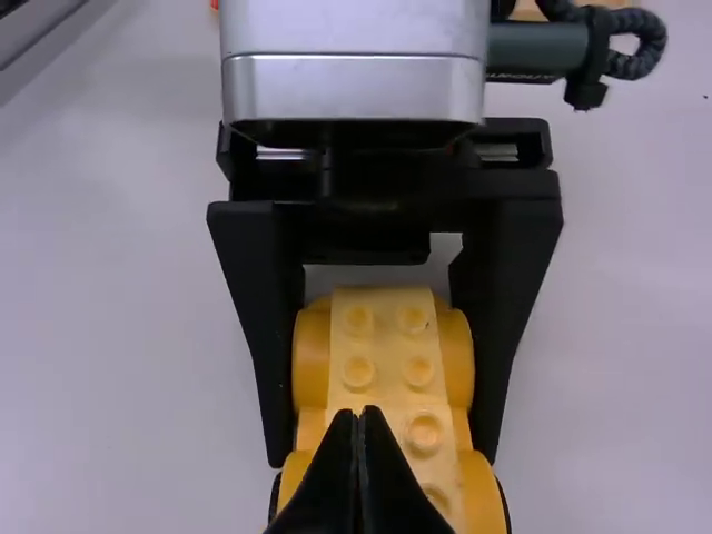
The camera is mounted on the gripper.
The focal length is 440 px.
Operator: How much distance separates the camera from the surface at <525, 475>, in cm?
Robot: About 14.1cm
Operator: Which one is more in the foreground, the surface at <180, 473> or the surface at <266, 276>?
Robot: The surface at <266, 276>
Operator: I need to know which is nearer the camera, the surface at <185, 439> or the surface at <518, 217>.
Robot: The surface at <518, 217>
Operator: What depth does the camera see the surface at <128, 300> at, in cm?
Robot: About 19.0cm
